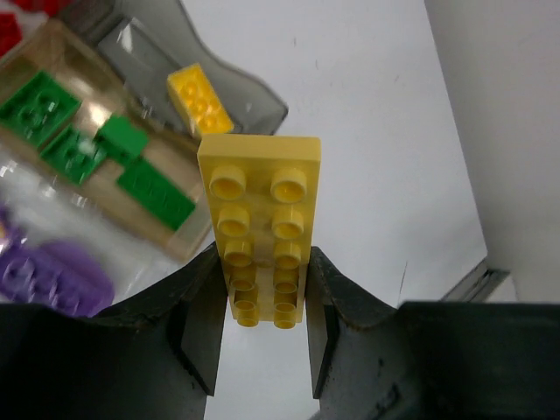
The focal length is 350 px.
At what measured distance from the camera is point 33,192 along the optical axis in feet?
0.81

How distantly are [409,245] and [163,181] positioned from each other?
0.35 meters

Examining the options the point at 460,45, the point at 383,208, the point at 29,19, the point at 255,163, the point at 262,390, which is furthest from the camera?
the point at 460,45

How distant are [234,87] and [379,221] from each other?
0.26 metres

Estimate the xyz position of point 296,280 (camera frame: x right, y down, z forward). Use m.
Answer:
(0.006, 0.027, 0.137)

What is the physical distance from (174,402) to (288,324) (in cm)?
8.8

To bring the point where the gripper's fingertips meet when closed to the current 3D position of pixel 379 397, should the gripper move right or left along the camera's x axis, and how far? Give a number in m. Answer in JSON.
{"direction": "right", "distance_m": 0.021}

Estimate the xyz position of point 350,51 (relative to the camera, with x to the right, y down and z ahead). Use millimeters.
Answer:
(91, -209, 441)

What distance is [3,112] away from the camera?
0.22 m

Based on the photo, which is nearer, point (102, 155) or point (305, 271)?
point (305, 271)

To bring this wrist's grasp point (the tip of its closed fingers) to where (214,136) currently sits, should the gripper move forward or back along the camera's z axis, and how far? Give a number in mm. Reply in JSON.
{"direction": "back", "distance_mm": 52}

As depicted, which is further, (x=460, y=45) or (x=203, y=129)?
(x=460, y=45)

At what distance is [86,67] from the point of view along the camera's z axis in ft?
0.85

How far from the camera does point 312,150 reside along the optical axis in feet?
0.32

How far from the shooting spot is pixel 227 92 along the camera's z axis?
315 mm

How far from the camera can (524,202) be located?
571mm

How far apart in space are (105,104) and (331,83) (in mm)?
259

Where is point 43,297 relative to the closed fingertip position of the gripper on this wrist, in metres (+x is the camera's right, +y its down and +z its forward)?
(-0.136, 0.034, 0.055)

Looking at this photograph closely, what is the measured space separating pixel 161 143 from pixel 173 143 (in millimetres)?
12

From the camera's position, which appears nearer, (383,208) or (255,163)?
(255,163)

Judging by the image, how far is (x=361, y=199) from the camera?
0.44 meters

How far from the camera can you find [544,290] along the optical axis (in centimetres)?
59.4

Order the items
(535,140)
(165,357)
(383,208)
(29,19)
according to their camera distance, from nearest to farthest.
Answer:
(165,357) → (29,19) → (383,208) → (535,140)

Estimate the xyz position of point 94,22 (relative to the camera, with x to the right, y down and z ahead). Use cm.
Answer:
(-14.9, -15.3, 27.2)

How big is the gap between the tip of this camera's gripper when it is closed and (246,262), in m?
0.02

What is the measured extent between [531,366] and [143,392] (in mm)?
62

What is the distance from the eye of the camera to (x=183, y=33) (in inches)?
11.09
